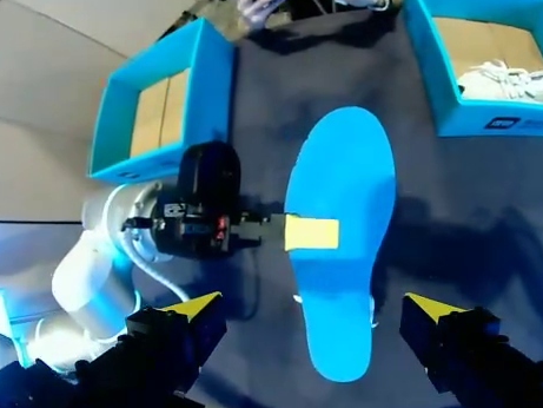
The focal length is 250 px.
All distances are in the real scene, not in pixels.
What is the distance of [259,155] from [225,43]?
11.51 inches

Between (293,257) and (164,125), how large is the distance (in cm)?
56.1

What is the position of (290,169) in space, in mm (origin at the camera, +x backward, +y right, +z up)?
(-453, 34, 64)

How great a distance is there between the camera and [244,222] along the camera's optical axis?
19.9 cm

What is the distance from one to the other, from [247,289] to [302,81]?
429 mm

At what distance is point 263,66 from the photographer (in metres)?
0.495

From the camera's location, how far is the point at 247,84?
0.505 meters

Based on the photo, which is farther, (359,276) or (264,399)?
(264,399)

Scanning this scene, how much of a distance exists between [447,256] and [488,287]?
111mm

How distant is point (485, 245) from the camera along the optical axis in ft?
1.000

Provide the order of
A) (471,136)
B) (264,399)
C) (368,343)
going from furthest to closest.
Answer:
(264,399) → (471,136) → (368,343)

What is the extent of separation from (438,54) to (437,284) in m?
0.373

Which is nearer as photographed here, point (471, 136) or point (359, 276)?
point (359, 276)

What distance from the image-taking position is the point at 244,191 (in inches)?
19.24

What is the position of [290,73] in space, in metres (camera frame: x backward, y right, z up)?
(-0.467, 0.031, 0.272)

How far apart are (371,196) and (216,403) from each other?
687 millimetres

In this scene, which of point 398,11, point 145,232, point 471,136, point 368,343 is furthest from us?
point 398,11

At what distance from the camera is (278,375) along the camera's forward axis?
0.441 meters

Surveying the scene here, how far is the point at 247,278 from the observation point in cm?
47.6

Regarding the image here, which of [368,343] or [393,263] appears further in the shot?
[393,263]

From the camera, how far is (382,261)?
380 mm

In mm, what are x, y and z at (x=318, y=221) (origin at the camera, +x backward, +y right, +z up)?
(-181, 35, -13)

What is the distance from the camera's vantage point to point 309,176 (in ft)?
0.670
